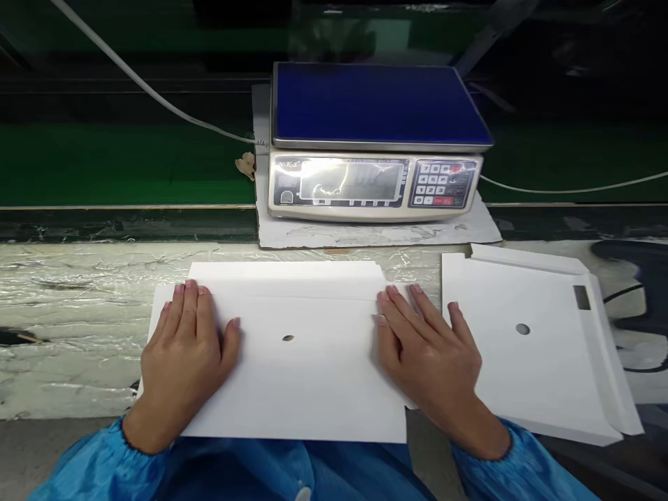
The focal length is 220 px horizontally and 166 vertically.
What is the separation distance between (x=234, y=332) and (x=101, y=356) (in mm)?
208

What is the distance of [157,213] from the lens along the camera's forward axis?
30.4 cm

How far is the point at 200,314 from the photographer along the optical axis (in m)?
0.230

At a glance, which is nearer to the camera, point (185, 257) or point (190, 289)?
point (190, 289)

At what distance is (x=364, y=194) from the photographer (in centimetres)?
33.7

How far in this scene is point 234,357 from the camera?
232mm

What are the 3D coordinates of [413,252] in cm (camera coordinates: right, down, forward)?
(12.3, 0.3, 41.5)

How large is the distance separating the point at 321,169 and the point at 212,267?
0.236m

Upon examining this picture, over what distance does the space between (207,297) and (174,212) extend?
213 mm

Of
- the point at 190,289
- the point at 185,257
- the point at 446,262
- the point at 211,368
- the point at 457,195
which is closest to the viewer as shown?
the point at 211,368

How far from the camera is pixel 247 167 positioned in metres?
0.389

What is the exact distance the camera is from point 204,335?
0.213m

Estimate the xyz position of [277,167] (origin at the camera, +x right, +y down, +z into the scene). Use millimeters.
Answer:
(-75, -151, 286)

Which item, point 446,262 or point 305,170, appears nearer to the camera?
point 305,170

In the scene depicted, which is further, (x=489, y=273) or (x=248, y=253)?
(x=489, y=273)

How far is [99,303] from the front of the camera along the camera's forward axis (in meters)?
0.239

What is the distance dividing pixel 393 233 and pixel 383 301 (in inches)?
6.06

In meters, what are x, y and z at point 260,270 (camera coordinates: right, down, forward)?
(-0.100, 0.037, 0.290)

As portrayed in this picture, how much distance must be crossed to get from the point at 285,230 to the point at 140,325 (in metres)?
0.289

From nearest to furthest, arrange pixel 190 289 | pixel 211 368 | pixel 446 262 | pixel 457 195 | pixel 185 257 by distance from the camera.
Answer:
pixel 211 368 → pixel 190 289 → pixel 185 257 → pixel 457 195 → pixel 446 262

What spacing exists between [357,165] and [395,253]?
0.635 feet

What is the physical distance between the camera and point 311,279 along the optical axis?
308 mm

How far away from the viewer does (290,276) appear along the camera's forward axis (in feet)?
0.985
